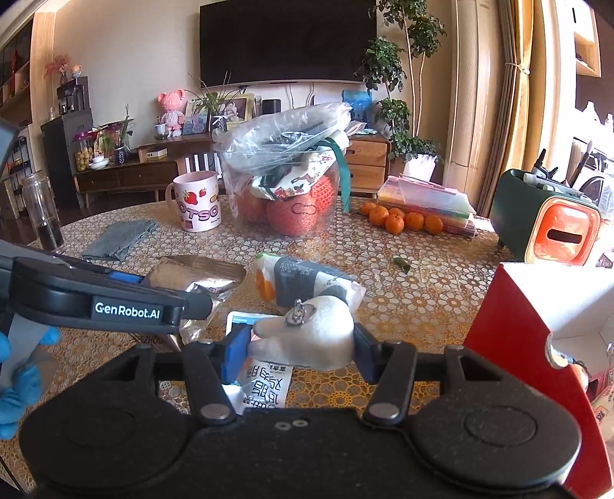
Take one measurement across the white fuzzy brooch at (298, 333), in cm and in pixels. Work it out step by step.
Physical size ≈ 4.6 cm
Edge pixels: (253, 333), (353, 333)
Size in the image = 353 - 253 = 100 px
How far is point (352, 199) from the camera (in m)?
0.62
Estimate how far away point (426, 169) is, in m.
1.55
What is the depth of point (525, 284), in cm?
19.1
